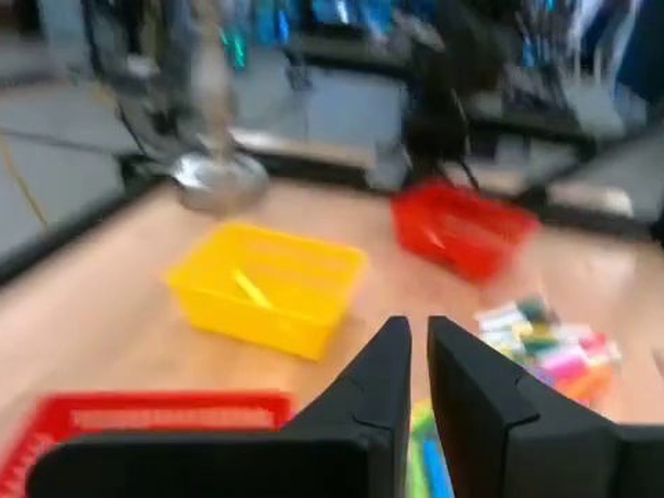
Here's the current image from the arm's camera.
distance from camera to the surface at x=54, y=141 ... 307.9 centimeters
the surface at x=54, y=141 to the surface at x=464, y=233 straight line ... 325.1 centimeters
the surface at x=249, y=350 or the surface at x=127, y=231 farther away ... the surface at x=127, y=231
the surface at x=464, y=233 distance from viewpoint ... 59.4 centimeters
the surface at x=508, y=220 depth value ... 56.7 centimeters
